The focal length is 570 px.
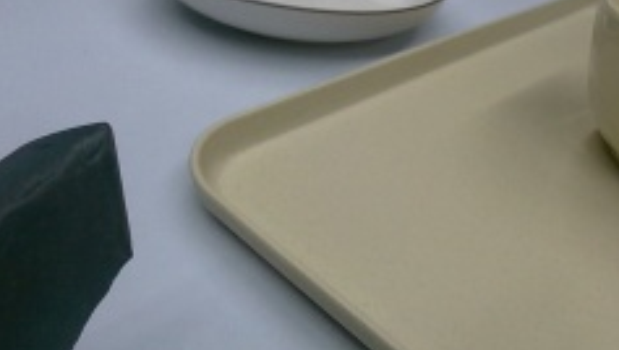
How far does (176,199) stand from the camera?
198 millimetres

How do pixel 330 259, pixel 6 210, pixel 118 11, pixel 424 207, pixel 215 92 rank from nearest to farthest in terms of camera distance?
pixel 6 210
pixel 330 259
pixel 424 207
pixel 215 92
pixel 118 11

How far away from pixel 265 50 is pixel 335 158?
0.104 m

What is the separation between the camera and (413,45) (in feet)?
1.058

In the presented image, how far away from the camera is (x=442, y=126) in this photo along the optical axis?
0.814 feet

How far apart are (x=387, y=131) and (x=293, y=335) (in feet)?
0.366

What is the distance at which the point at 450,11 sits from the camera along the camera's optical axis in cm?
37.7

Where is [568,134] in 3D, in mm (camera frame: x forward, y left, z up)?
(252, -120, 19)

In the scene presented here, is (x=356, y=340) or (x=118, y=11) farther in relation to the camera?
(x=118, y=11)

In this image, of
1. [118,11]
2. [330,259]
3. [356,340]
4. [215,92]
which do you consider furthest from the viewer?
[118,11]

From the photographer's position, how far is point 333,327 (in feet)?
0.518

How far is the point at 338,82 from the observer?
0.815 ft

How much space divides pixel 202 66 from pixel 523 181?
0.159m

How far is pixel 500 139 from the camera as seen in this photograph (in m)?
0.243

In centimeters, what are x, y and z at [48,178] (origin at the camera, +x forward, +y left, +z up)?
(7.1, 3.1, 0.0)

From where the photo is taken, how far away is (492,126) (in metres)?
0.252

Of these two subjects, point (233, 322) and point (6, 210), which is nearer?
point (6, 210)

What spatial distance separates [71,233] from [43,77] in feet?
0.687

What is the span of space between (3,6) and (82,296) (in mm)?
297

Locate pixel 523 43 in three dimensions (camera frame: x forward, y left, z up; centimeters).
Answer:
(33.6, -13.1, 8.1)

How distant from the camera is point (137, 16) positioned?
32.2 centimetres

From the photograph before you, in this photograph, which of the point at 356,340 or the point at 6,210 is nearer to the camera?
the point at 6,210

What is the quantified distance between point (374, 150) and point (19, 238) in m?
0.174
